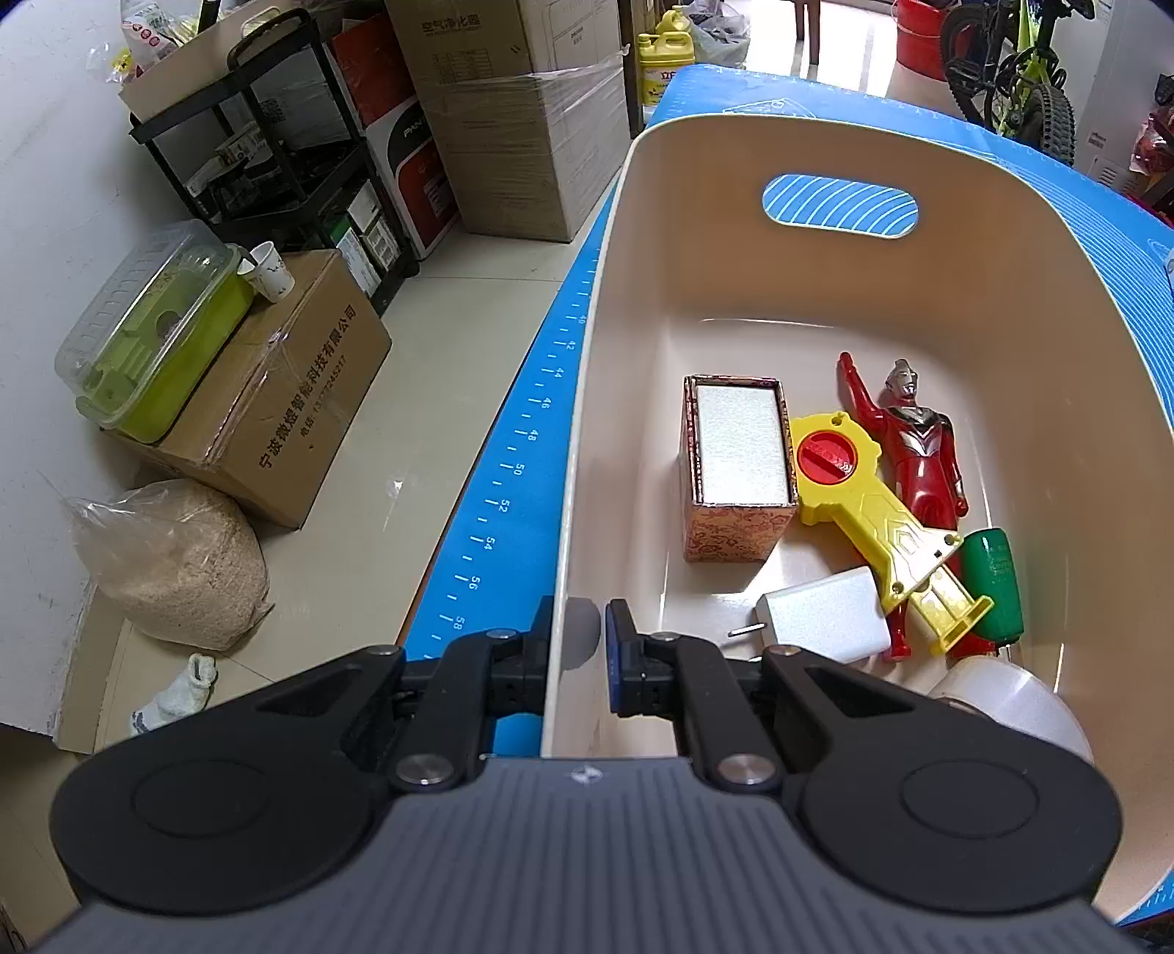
Operator: For a two-finger grasp, how wide is the patterned box at (738, 456)? Use a full sentence.
Robot: The real-world width of the patterned box at (738, 456) is close to 1.5 inches.
Operator: Estimate the actual length of the patterned box at (738, 456). Use a full sentence.
Robot: The estimated length of the patterned box at (738, 456) is 2.9 inches.
Operator: The cream bin at (866, 155) and the black rack at (272, 169): which of them is farther from the lens? Use a full sentence.
Robot: In terms of distance to the camera, between the cream bin at (866, 155) and the black rack at (272, 169) the larger belongs to the black rack.
Operator: Is the green container at (155, 338) farther from the camera than the green bottle at (995, 580), or is it the other way around? Use a full sentence.
Robot: Between the green container at (155, 338) and the green bottle at (995, 580), the object deeper in the scene is the green container.
Operator: The red dial at (827, 458) is how far from the camera? Use a full sentence.
Robot: In camera coordinates, the red dial at (827, 458) has a depth of 8.4 inches.
